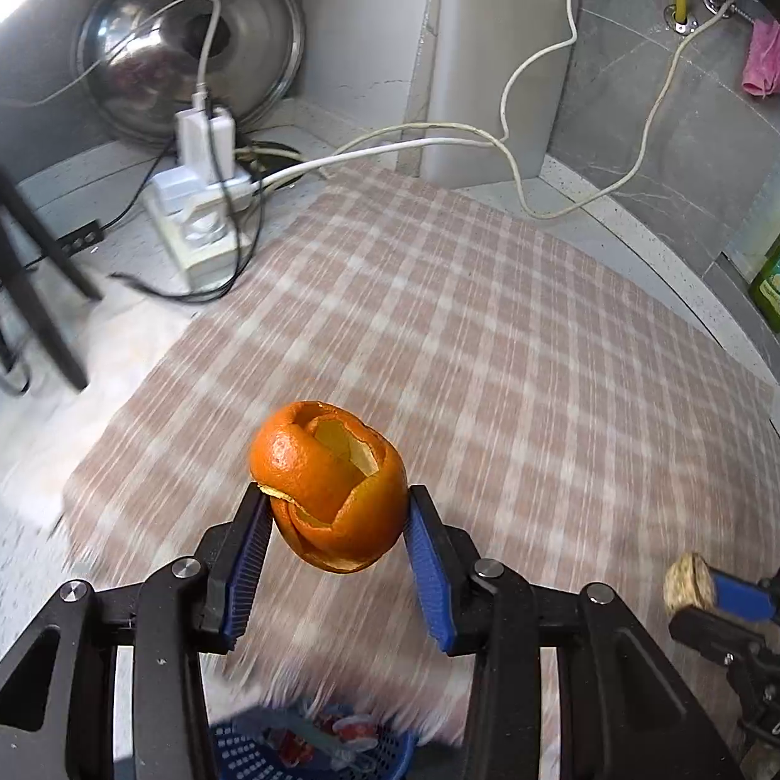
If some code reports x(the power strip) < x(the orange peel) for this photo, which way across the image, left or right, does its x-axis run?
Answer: Right.
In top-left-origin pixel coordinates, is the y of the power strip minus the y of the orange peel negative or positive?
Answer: Negative.
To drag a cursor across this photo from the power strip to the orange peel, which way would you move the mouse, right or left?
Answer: Right.
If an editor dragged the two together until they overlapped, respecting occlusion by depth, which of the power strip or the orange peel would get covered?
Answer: The power strip.
